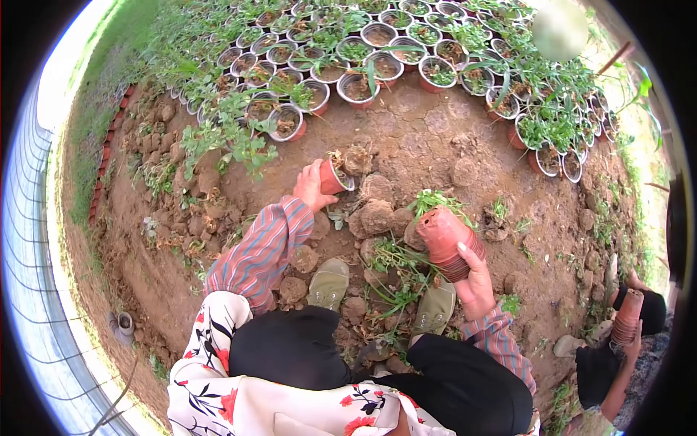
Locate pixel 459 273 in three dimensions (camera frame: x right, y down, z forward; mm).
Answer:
(203, 75, 351)

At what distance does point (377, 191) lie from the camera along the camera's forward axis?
0.493m

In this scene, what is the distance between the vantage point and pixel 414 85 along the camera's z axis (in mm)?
481

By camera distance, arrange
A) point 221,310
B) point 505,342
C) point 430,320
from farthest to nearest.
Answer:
point 430,320
point 505,342
point 221,310

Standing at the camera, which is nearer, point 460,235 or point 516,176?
point 460,235

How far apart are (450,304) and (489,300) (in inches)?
7.57

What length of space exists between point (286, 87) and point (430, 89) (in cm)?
37.3

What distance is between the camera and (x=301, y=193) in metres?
0.458

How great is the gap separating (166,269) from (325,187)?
0.816 metres

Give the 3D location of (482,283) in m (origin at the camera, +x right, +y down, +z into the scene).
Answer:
(0.226, 0.086, 0.308)

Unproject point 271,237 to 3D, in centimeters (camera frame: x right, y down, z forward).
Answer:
(-12.7, 1.2, 37.1)

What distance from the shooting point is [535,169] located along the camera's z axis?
0.442 meters

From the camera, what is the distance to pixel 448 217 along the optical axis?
1.161 ft

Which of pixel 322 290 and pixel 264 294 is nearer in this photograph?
pixel 264 294

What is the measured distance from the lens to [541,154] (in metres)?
0.416

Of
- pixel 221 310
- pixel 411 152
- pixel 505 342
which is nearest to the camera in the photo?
pixel 221 310

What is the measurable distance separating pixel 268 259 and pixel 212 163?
476mm

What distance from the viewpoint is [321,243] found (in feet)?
1.887

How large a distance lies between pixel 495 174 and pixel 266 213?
0.575 m

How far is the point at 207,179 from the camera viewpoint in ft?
1.814

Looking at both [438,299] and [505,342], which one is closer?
[505,342]

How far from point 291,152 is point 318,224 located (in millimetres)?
212

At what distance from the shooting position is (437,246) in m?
0.363
